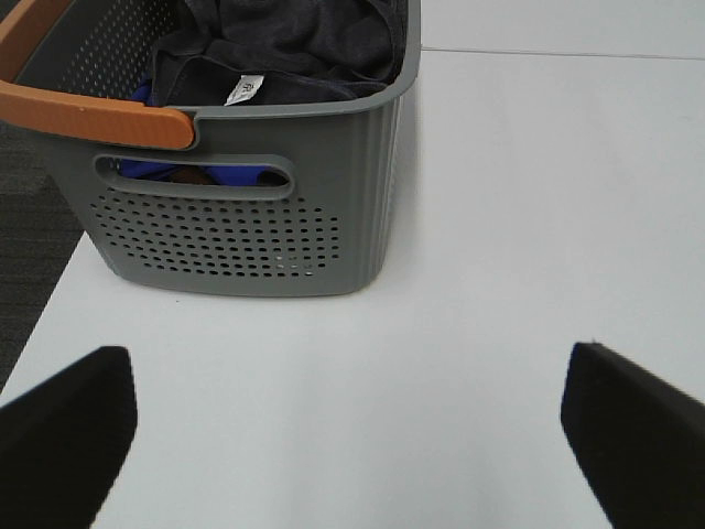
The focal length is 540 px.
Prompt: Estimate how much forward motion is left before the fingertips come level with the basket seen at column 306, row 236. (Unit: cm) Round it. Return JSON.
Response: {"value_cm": 25}

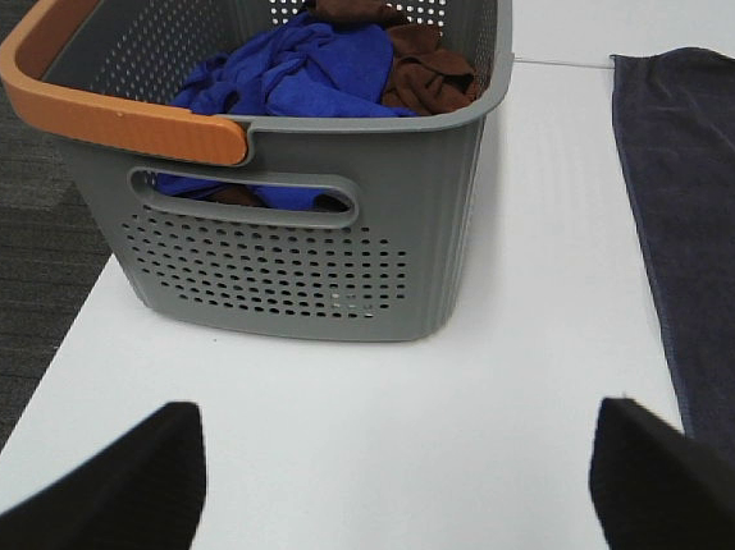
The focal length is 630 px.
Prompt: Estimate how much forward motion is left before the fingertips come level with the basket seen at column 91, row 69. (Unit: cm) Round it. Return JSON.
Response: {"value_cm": 33}

